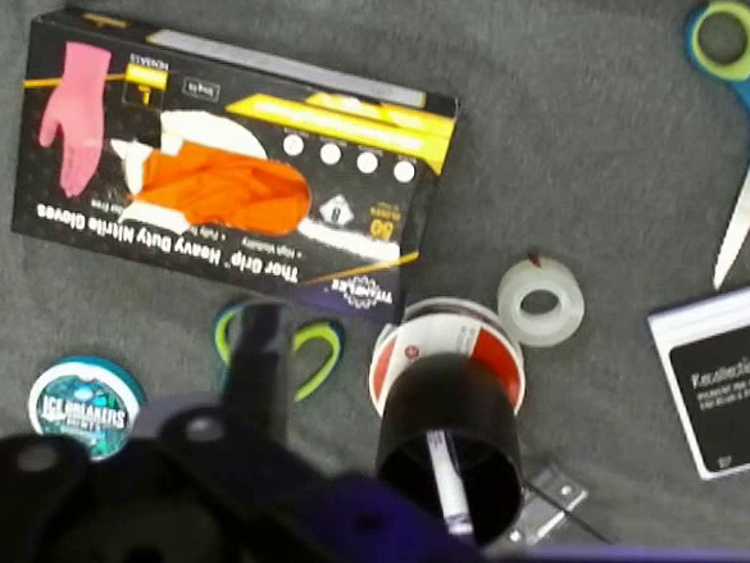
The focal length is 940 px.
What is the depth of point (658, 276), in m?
0.60
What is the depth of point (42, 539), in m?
0.10
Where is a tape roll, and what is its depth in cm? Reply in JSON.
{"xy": [539, 273], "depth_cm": 59.3}
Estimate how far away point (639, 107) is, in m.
0.57
